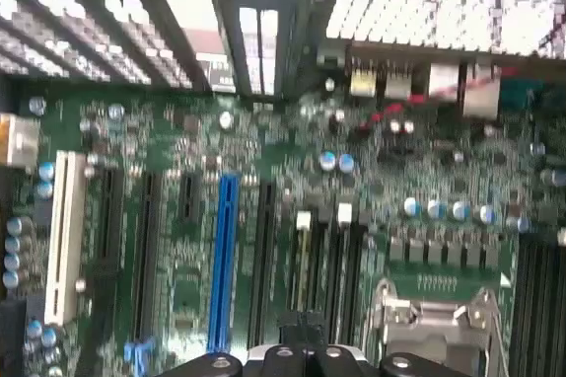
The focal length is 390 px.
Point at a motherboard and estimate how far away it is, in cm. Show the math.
Position in the image: (180, 220)
Edge pixels: (7, 254), (517, 255)
Span in the image = sqrt((517 - 7)^2 + (255 - 254)^2) = 510 px
True span ≈ 27.3 cm
Depth = focal length * true span / span in the image = 390 * 27.3 / 510 = 20.9 cm
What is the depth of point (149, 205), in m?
0.201
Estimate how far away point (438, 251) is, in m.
0.204
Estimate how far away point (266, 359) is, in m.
0.104
